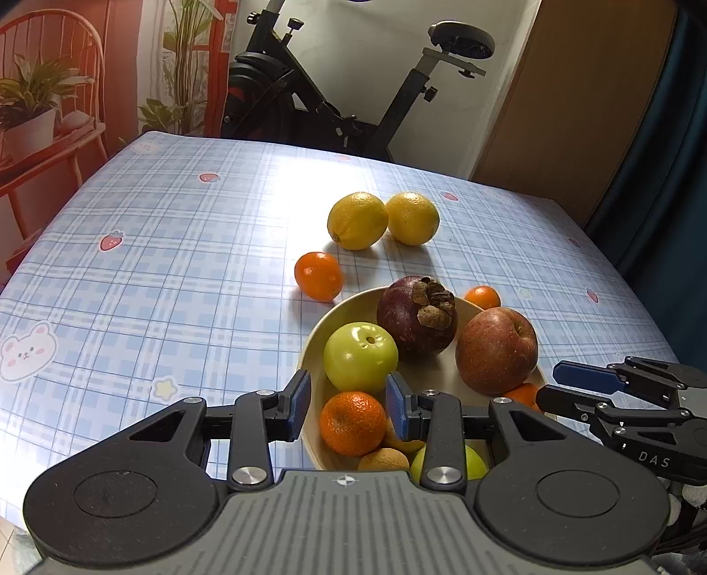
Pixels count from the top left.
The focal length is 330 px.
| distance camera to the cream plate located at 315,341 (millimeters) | 212 |
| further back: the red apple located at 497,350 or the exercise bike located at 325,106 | exercise bike |
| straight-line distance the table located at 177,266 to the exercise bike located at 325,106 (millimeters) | 765 |
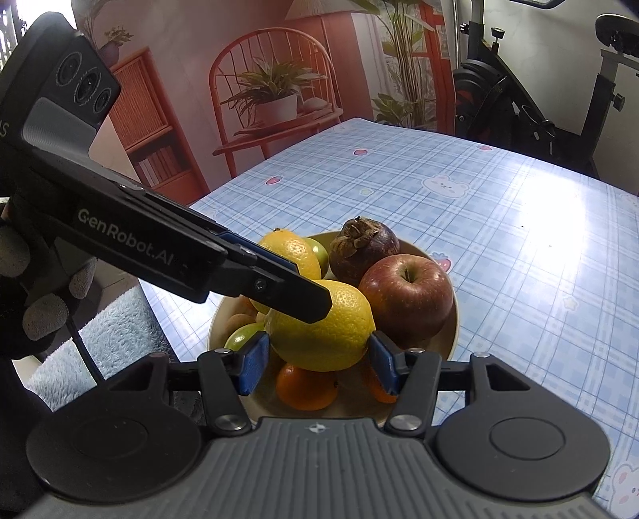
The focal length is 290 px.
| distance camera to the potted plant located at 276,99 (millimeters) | 868 |
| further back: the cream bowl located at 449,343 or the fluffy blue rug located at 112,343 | fluffy blue rug |
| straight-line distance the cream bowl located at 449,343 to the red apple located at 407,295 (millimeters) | 46 |
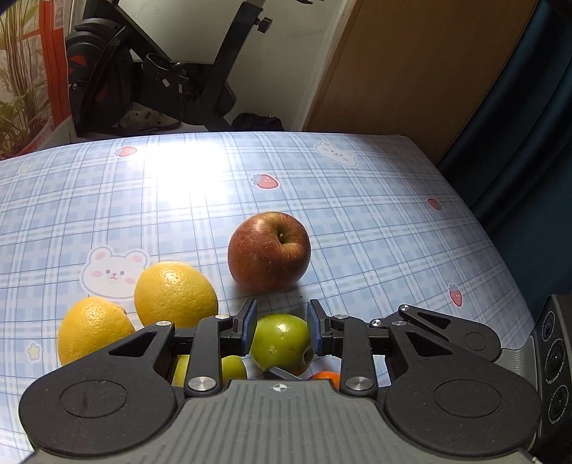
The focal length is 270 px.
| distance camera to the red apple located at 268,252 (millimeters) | 178 |
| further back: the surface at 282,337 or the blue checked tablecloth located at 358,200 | blue checked tablecloth located at 358,200 |
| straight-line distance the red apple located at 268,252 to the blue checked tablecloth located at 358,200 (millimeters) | 182 |
